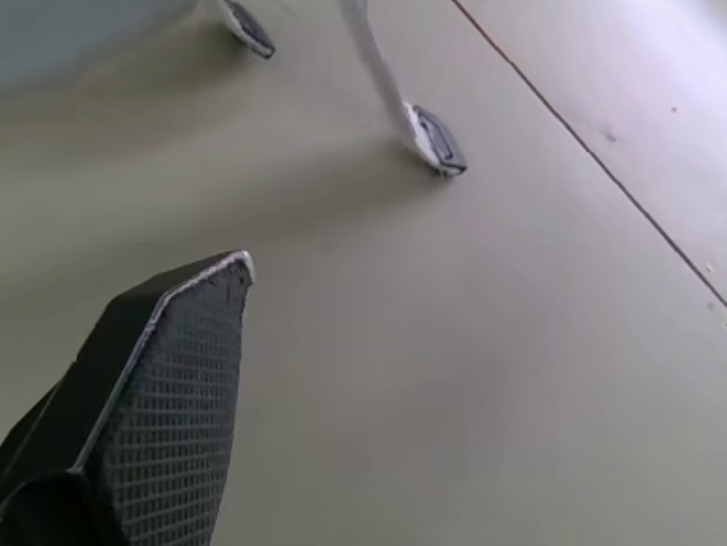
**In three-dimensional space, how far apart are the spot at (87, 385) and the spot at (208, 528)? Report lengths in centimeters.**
Approximately 2.5 cm.

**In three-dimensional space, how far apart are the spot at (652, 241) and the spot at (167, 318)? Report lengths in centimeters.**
Approximately 20.9 cm.

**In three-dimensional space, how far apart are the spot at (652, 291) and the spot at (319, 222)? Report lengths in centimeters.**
Approximately 11.4 cm.

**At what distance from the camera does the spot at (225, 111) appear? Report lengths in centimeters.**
Roughly 20.5 cm.

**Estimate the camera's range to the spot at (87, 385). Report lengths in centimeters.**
7.0 cm from the camera.

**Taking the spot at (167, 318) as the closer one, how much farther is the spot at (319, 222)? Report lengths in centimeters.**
Something like 12.2 cm.

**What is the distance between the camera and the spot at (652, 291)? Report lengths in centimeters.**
Its depth is about 23.4 cm.

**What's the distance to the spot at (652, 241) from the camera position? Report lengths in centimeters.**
About 24.7 cm from the camera.

